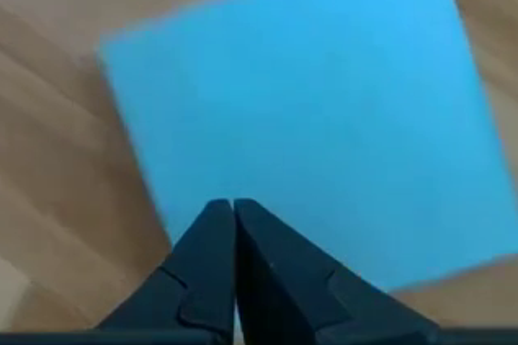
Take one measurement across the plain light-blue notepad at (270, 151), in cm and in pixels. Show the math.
Physical span ≈ 7.9 cm
Edges: (150, 192), (479, 80)
Span in pixels = √((479 - 150)² + (192 - 80)²) = 348 px
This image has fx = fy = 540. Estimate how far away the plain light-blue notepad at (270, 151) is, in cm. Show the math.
Depth = focal length · physical span / span in pixels = 540 · 7.9 / 348 = 12.3 cm
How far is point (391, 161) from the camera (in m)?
0.122
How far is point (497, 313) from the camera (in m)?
0.130
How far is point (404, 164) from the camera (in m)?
0.121
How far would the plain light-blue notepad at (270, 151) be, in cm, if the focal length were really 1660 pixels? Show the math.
Depth = focal length · physical span / span in pixels = 1660 · 7.9 / 348 = 37.7 cm
